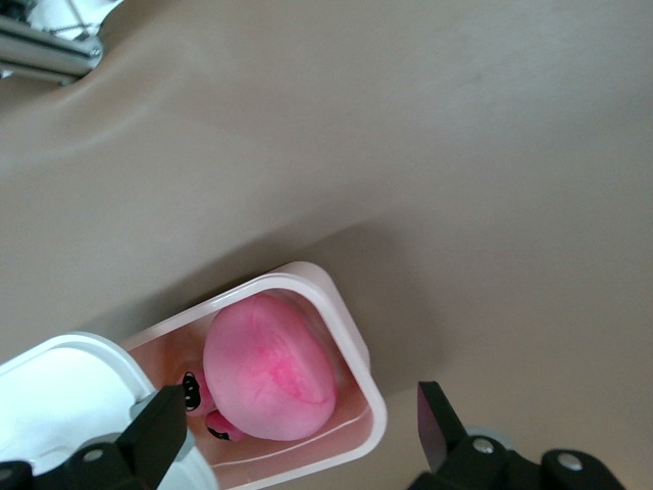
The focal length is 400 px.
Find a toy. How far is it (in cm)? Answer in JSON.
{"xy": [282, 400], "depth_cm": 45.8}
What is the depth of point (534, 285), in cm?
50.5
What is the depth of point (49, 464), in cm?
31.0
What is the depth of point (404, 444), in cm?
60.0
